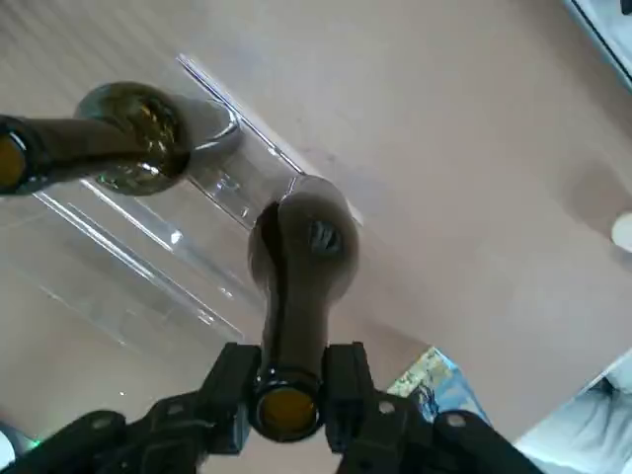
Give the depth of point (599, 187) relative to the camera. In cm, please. 51.6 centimeters, roughly.
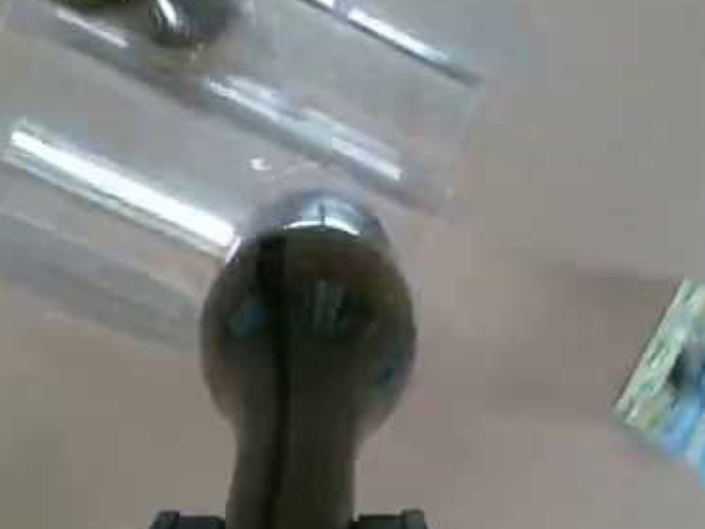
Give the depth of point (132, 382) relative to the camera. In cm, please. 57.1 centimeters, roughly.
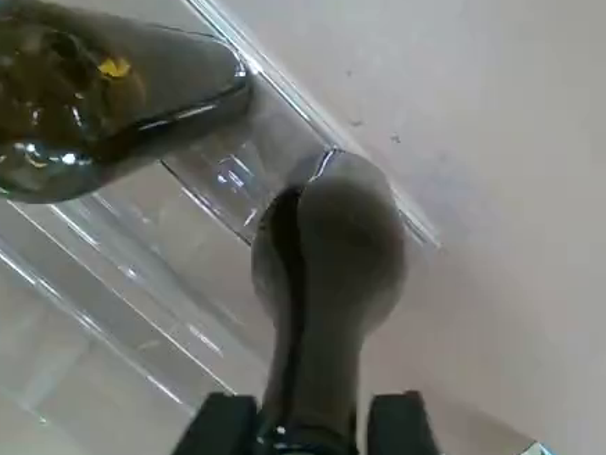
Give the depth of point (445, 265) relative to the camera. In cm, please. 44.4 centimeters, roughly.
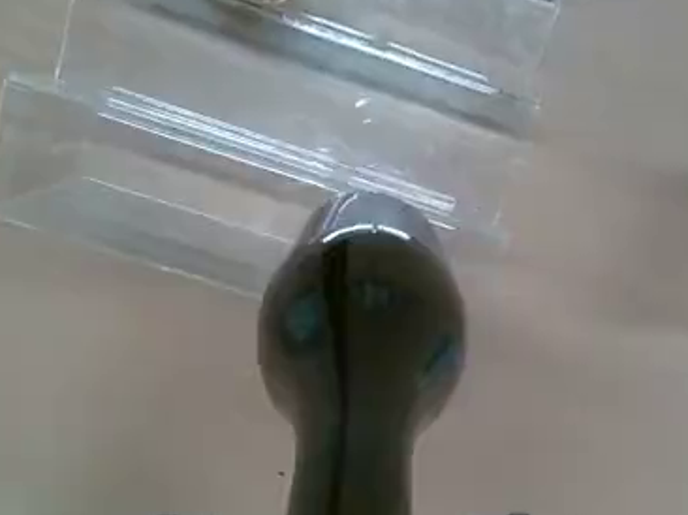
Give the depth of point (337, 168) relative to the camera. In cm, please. 54.9 centimeters, roughly.
